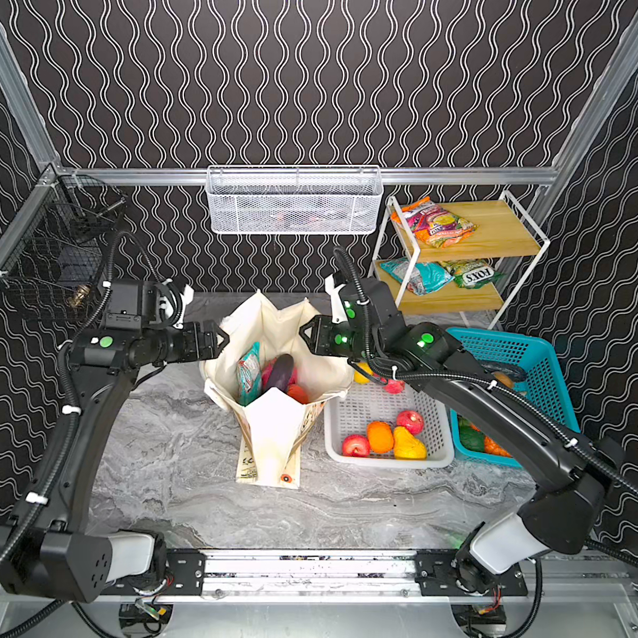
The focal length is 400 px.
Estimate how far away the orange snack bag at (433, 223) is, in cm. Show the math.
Opposite edges: (403, 207), (463, 239)
Real size ~ 14.9 cm
Size in pixels = sqrt((463 - 403)**2 + (239 - 207)**2) = 68 px
Distance = focal length * real size / size in pixels = 400 * 14.9 / 68 = 87.6 cm
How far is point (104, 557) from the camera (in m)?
0.455
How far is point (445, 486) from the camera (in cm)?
86.9
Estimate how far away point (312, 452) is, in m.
0.914
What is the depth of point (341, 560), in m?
0.785
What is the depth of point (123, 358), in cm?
48.7
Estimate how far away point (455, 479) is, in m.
0.879
